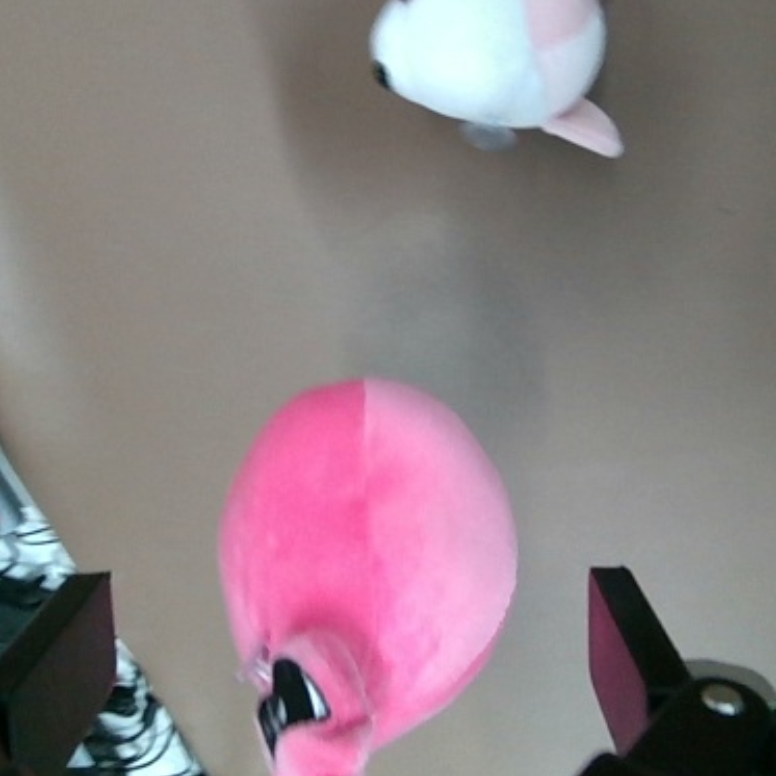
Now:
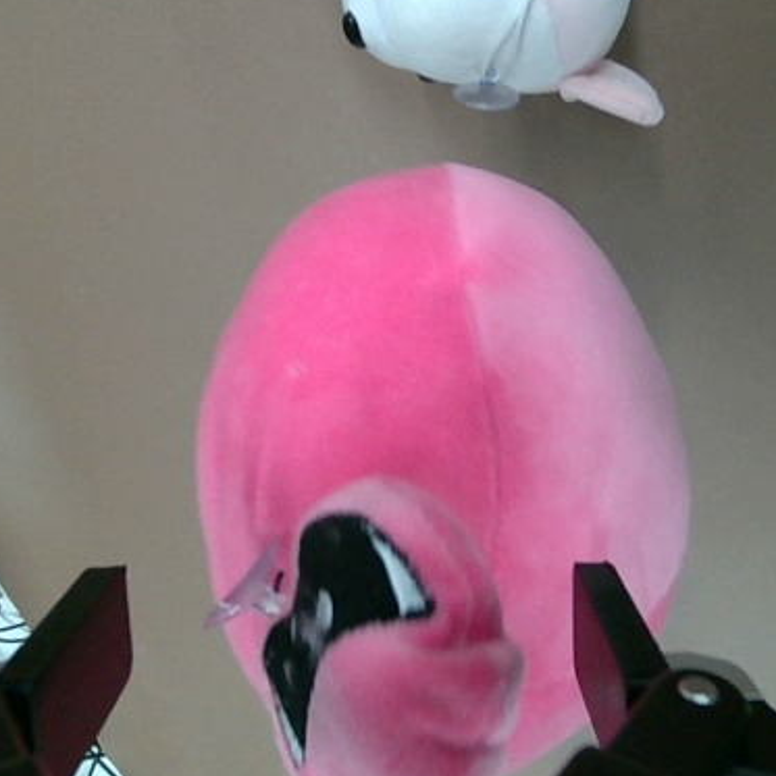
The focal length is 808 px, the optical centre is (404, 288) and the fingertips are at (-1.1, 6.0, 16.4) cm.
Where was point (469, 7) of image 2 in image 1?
[479, 75]
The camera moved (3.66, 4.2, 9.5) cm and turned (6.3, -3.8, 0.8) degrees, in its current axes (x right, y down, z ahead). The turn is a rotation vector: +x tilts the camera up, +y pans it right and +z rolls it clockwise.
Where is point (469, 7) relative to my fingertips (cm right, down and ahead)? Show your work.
In image 1: (479, 75)
Lens distortion: small
Corrected for the turn = (479, 75) rotated by (-6.3, 3.8, -0.8) degrees = (529, 165)
Parallax in y = 165 - 7 = 158 px
Pixels from centre = 165 - 288 = -123 px
Depth = (focal length × move down - pixels from centre × move ahead) / parallax = (808 × 4.2 - (-123) × 9.5) / 158 = (3393.6 - (-1168.5)) / 158 = 4562.1 / 158 = 28.9 cm
Right of the camera = (x - centre x) × depth / focal length = (469 - 404) × 28.9 / 808 = 2.3 cm
Down from the camera = (y - centre y) × depth / focal length = (7 - 288) × 28.9 / 808 = -10.1 cm
Offset = (right, down, depth) - fingertips = (2.3, -10.1, 28.9) - (-1.1, 6.0, 16.4) = (3.4, -16.1, 12.5) cm
Between the fingers? no
